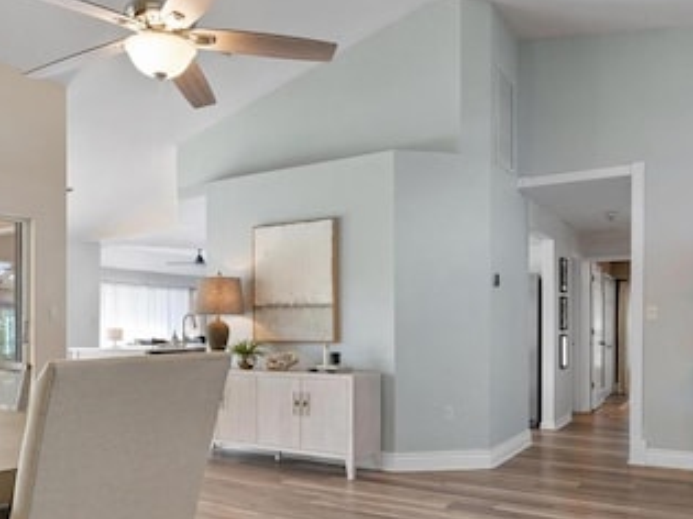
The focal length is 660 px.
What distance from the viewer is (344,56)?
5.72 metres

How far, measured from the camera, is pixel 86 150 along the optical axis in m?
6.60

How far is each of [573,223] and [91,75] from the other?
17.6ft

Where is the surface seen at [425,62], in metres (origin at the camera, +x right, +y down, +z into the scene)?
(0.57, -1.49, 5.39)

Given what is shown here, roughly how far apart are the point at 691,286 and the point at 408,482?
264 cm

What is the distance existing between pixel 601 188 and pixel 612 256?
2979mm

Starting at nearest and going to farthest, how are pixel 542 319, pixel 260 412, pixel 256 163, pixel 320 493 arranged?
1. pixel 320 493
2. pixel 260 412
3. pixel 256 163
4. pixel 542 319

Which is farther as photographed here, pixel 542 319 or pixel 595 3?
pixel 542 319

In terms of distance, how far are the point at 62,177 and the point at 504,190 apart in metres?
3.57

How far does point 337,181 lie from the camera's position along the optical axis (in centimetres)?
532

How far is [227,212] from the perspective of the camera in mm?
5848

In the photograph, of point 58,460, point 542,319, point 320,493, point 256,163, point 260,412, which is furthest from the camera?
point 542,319

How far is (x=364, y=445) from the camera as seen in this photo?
15.3 ft

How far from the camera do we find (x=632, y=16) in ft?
17.8

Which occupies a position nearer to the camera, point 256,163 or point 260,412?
point 260,412

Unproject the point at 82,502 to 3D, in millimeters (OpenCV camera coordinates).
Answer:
(-520, 479, 1211)

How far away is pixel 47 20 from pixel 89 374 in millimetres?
3978

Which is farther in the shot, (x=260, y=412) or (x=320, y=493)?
(x=260, y=412)

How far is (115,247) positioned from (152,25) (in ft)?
29.3

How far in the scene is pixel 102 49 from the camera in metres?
2.76

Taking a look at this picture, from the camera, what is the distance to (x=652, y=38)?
5.64 metres

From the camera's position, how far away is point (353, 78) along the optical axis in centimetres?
571

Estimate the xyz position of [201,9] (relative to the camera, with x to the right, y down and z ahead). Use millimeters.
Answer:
(-556, -927, 2529)
